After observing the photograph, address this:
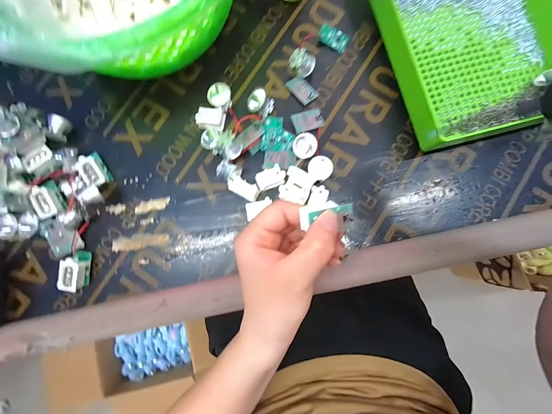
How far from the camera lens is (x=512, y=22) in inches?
9.52

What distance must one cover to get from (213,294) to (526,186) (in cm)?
32.8

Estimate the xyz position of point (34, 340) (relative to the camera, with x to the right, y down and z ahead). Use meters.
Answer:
(-0.226, 0.125, 0.224)

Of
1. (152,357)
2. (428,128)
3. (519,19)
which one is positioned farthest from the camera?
(152,357)

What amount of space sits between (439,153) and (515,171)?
7.5cm

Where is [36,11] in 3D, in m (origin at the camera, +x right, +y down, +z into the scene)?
(-0.177, -0.144, 0.177)

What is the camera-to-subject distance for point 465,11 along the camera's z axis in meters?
0.248

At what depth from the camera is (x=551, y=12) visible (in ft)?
0.742

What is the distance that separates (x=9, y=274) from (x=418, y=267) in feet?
1.310

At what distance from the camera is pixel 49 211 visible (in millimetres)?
236

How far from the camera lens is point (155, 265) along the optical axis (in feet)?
0.790

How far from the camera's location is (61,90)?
0.875ft

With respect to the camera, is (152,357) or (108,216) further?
(152,357)

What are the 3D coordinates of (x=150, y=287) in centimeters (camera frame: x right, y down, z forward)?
(-12.4, 8.0, 23.7)

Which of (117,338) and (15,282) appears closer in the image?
(15,282)

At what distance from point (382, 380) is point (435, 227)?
0.575 feet

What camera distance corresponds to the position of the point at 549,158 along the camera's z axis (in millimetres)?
240

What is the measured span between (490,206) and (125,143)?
381 mm

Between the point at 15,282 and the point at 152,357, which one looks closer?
the point at 15,282

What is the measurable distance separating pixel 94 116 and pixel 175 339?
0.796 m

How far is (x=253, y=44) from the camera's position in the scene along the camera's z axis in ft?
0.875

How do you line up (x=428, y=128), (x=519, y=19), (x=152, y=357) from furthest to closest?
(x=152, y=357), (x=519, y=19), (x=428, y=128)

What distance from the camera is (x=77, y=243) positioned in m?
0.238
